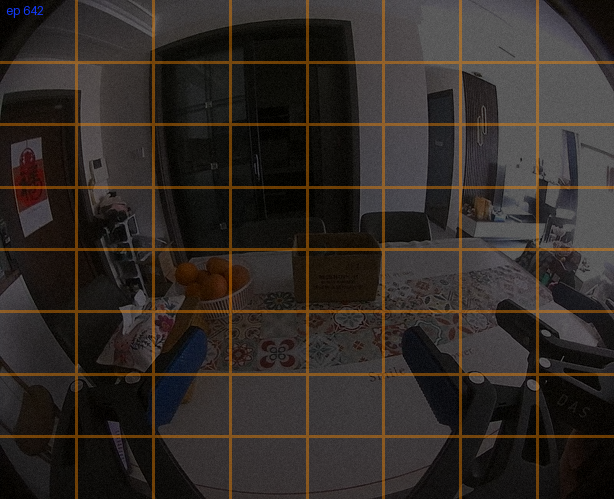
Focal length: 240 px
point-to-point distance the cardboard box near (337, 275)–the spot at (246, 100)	155 centimeters.
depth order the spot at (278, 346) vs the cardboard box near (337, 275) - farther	The cardboard box near (337, 275).
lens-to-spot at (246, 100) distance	142 centimeters.
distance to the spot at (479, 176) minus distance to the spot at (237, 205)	58 centimeters.
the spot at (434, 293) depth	66 centimeters.
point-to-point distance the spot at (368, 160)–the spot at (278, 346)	153 centimeters.
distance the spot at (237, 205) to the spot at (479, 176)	304 centimeters.
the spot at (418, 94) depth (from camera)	134 centimeters.
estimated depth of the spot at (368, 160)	160 centimeters.
